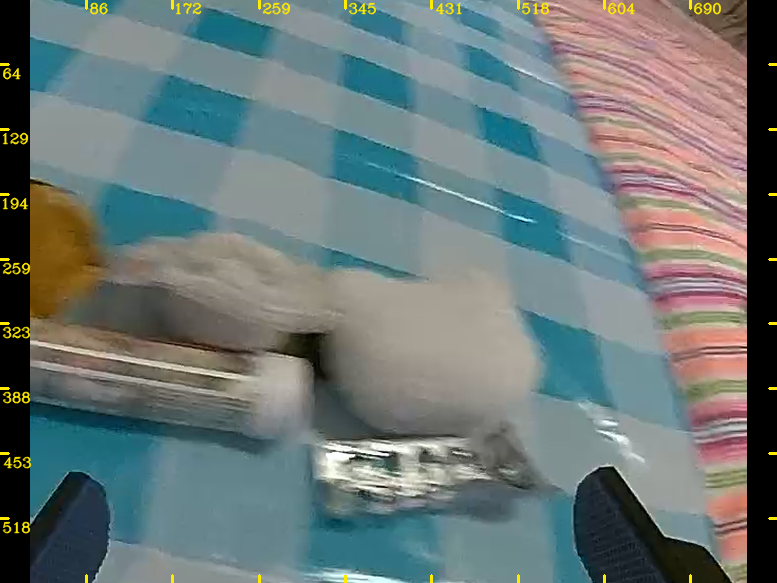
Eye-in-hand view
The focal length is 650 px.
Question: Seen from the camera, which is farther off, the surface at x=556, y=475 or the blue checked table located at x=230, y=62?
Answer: the blue checked table located at x=230, y=62

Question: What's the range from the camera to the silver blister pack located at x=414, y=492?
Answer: roughly 239 millimetres

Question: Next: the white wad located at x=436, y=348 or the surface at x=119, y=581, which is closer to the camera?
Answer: the surface at x=119, y=581

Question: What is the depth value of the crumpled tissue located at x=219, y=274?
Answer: roughly 216 millimetres

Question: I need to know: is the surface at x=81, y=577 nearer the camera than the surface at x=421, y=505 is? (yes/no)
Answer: yes

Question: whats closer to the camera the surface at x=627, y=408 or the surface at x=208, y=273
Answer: the surface at x=208, y=273

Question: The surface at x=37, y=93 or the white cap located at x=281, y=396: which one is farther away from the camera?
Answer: the surface at x=37, y=93

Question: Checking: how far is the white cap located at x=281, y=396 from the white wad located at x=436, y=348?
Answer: roughly 62 millimetres

